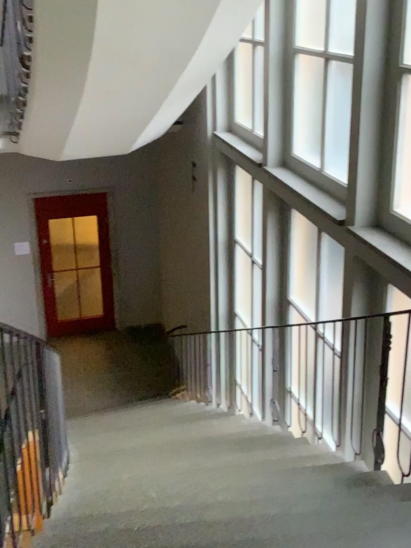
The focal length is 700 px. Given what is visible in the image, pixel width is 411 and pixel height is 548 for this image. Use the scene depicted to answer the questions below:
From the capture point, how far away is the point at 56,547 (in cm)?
258

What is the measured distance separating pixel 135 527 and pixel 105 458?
68.3 inches

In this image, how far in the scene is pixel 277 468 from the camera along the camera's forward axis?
3924 mm

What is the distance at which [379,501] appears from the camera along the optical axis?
9.78 ft

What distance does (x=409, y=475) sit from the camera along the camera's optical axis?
3.11 metres

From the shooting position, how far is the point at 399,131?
403cm

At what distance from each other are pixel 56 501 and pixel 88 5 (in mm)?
2749

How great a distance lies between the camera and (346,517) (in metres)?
2.75

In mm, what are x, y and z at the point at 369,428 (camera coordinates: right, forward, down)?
(833, 3659, 778)

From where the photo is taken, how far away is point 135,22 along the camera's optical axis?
4399mm

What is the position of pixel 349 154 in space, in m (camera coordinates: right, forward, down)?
(0.86, 4.14, -0.71)

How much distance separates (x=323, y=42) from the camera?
162 inches

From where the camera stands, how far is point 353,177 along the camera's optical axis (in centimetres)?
417

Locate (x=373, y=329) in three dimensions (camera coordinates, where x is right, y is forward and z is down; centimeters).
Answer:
(88, 372, 29)
